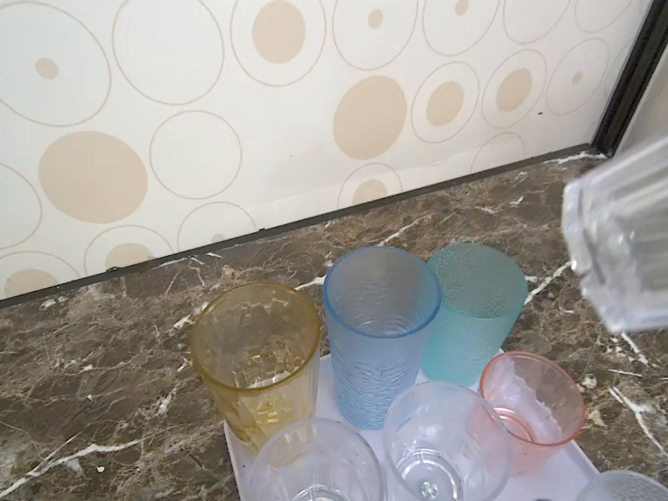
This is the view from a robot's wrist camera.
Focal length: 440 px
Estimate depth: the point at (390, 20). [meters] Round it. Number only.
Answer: 0.52
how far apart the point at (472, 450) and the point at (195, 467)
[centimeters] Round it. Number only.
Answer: 23
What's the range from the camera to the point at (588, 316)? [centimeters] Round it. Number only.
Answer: 47
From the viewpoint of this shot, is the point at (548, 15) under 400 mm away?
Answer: no
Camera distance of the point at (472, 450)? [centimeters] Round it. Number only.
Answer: 33
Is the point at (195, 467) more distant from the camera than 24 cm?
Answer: yes
